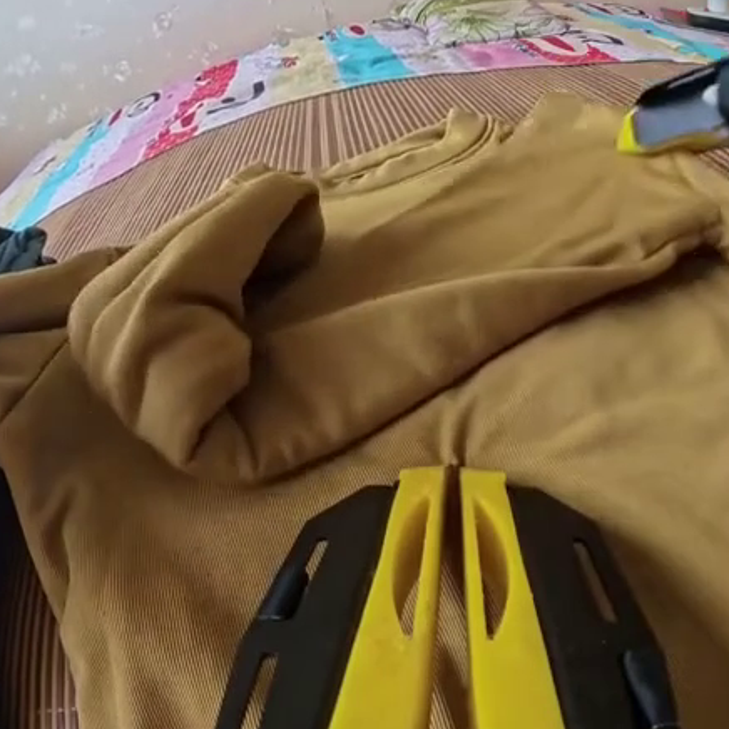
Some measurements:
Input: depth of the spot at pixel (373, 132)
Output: Around 20.5 in.
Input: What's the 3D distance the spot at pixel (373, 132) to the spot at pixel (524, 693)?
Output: Around 22.0 in.
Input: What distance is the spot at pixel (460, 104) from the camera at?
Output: Around 21.7 in.
